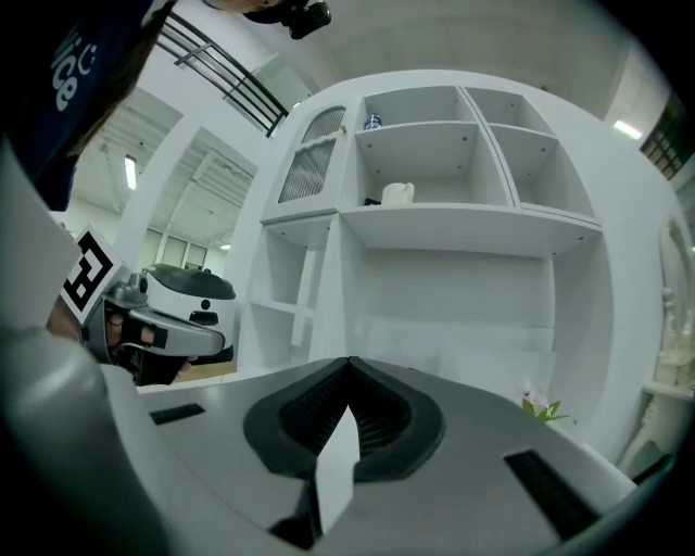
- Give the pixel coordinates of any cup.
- column 399, row 194
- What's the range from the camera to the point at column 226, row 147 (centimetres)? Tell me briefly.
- Roughly 118.3 centimetres.
